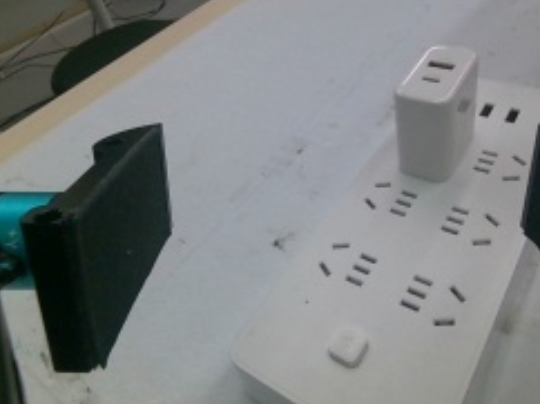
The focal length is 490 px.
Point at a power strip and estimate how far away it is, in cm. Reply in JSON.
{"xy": [364, 340], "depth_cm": 18.1}
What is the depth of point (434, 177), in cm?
23.9
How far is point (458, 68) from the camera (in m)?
0.224
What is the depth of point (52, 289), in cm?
6.8
